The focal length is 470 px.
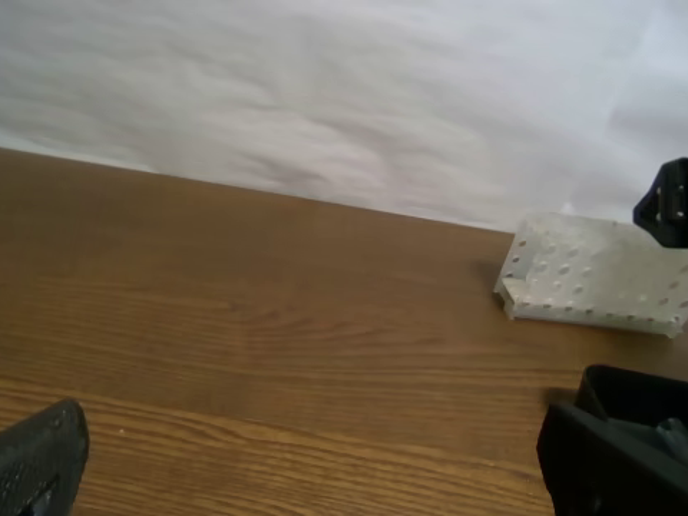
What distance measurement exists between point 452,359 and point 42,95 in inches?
23.55

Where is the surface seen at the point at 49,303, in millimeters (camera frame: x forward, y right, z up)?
(365, -243, -37)

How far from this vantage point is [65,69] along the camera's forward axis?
561 millimetres

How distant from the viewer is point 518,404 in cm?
36.7

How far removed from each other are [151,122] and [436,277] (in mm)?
411

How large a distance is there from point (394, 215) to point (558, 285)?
0.776ft

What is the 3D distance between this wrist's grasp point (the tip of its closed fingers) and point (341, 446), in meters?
0.22

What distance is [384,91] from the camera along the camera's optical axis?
0.57m

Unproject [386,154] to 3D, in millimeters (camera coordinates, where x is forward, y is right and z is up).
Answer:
(607, 53, 134)

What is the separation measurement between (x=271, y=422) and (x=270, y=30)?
0.44 metres

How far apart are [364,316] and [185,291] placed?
165mm

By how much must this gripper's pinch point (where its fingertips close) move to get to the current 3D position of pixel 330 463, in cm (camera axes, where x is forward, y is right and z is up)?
(19.3, -0.2, -9.2)

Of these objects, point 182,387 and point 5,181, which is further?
point 5,181

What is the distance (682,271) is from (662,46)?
10.34 inches

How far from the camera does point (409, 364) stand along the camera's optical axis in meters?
0.38

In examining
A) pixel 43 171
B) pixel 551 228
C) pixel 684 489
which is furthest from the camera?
pixel 43 171

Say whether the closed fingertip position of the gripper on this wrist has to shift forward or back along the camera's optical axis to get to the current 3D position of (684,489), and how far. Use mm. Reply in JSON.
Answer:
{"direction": "back", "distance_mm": 29}

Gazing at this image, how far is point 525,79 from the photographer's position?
55.9cm

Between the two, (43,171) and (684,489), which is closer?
(684,489)

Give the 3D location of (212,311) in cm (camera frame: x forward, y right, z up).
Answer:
(39.4, -11.4, -4.6)

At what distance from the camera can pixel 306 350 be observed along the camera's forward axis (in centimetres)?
37.4

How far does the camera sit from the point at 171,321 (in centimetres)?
37.3

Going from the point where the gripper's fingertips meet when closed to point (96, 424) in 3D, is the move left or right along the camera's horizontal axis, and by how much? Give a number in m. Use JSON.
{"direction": "left", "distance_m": 0.148}

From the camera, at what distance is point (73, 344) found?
1.087 ft

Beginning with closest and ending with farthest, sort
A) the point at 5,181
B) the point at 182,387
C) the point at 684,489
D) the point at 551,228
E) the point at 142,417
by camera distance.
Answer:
the point at 684,489, the point at 142,417, the point at 182,387, the point at 551,228, the point at 5,181

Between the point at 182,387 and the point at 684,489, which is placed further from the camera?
the point at 182,387

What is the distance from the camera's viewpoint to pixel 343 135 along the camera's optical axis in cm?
59.5
